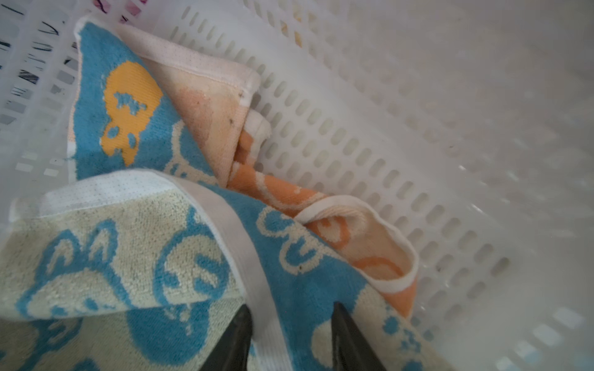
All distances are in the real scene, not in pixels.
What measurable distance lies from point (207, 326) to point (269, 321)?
43 millimetres

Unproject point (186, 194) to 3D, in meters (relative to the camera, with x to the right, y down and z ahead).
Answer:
(-0.049, 0.000, 0.096)

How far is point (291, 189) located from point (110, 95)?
12.6 centimetres

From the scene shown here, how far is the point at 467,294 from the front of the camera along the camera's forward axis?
0.374 ft

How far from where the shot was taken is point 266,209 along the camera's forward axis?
0.108m

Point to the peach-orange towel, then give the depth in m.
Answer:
(369, 250), 0.115 m

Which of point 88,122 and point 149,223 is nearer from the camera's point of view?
point 149,223

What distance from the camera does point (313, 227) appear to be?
0.393 feet

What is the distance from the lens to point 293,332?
95mm

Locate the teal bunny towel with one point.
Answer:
(113, 257)

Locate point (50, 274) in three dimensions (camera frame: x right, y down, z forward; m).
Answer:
(-0.121, 0.037, 0.103)

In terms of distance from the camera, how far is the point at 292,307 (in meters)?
0.097

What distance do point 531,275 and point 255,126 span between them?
17.1 centimetres

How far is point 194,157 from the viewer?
122 mm

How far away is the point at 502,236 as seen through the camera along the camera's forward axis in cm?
11.1

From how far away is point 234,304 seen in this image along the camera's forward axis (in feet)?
0.356

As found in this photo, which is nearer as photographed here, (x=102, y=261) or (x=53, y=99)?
(x=102, y=261)

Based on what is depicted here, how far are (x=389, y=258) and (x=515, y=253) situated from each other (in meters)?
0.065
